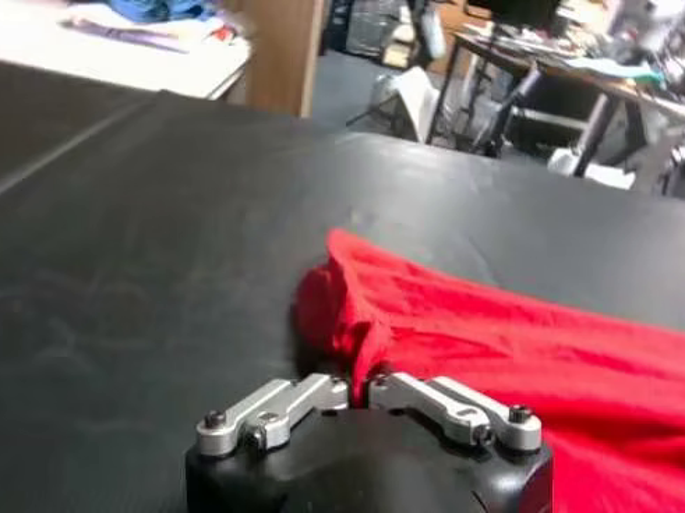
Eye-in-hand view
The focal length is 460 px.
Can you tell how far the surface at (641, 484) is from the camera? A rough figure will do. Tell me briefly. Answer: Depth: 187 millimeters.
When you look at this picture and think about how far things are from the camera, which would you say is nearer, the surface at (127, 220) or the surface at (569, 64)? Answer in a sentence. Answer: It's the surface at (127, 220).
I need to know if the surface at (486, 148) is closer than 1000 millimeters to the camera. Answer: No
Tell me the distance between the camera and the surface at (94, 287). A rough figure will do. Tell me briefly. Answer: 236 millimeters or so.
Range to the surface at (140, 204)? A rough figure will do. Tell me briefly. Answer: 318 millimeters from the camera.
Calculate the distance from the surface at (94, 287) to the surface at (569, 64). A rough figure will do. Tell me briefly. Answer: roughly 2058 millimeters
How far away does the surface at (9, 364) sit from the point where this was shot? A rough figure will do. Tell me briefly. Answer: Maybe 186 millimeters.
